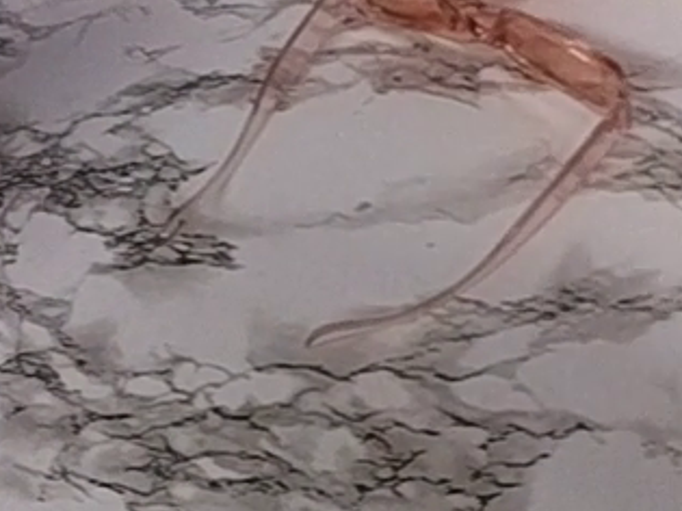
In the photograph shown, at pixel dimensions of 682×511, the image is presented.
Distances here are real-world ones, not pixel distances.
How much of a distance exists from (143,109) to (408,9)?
5.50 inches

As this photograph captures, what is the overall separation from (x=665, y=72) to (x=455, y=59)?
0.305ft

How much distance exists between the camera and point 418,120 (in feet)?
1.030

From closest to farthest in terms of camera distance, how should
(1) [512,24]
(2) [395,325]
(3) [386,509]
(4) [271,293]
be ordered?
(3) [386,509]
(2) [395,325]
(4) [271,293]
(1) [512,24]

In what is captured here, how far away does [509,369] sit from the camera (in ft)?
0.820

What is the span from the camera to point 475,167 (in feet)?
0.965

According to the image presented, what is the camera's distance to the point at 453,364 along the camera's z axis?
25.6 cm

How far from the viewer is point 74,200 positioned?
1.140 ft

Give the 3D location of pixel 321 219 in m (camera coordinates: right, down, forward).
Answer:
(-0.008, -0.014, 0.301)

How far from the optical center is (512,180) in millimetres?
286

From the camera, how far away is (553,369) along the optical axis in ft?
0.807

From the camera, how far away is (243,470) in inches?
10.11

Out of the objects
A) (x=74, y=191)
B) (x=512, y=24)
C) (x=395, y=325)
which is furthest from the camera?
(x=74, y=191)

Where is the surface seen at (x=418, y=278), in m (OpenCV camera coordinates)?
(0.029, 0.008, 0.276)

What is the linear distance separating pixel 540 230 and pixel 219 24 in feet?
0.684

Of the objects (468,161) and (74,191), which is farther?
(74,191)

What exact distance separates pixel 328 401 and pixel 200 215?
10.6 centimetres

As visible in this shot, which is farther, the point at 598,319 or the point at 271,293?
the point at 271,293

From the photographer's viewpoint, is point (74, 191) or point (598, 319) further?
point (74, 191)

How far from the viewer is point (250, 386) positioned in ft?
0.896

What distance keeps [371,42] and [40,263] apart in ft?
0.616

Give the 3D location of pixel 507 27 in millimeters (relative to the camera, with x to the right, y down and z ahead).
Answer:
(75, -103, 321)

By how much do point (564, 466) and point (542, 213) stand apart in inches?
3.79
